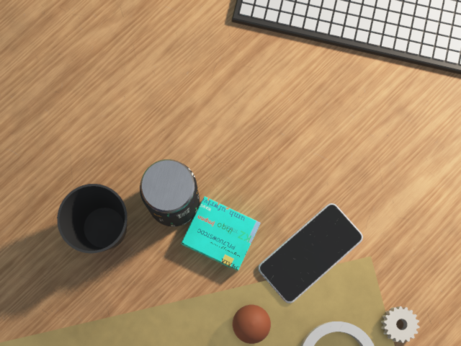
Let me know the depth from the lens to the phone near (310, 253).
103.7 cm
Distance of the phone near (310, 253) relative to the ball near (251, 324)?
13.3 cm
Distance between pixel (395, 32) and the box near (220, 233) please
38.4 cm
